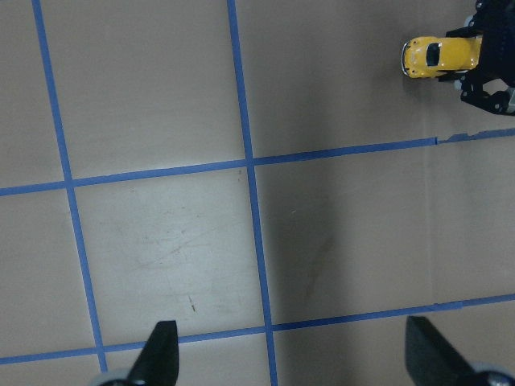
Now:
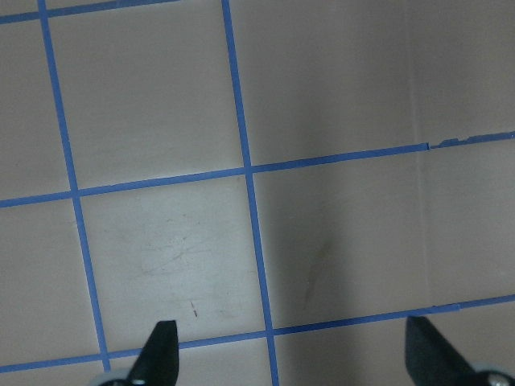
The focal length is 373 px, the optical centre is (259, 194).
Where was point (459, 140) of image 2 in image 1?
[469, 135]
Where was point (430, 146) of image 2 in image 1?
[439, 141]
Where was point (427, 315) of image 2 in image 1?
[428, 314]
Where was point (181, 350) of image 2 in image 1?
[180, 346]
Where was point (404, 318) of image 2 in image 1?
[404, 316]
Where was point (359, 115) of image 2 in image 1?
[366, 107]
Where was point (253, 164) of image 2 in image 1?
[254, 156]
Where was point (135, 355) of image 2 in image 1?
[132, 350]
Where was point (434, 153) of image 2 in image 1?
[443, 149]
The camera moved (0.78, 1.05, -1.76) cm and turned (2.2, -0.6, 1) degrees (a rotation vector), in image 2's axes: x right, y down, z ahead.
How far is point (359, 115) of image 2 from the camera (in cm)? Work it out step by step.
In image 1: (366, 107)
Lens distortion: small
Corrected for the turn = (366, 107) rotated by (-2.2, 0.6, -1) degrees = (368, 120)
Shift in x = 368 - 359 = 9 px, too small to triangulate
Depth by eye ~ 51.6 cm
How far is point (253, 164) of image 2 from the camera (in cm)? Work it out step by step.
In image 1: (254, 156)
Lens distortion: small
Corrected for the turn = (254, 156) rotated by (-2.2, 0.6, -1) degrees = (257, 170)
Shift in y = 170 - 164 = 6 px, too small to triangulate
Depth by eye ~ 51.9 cm
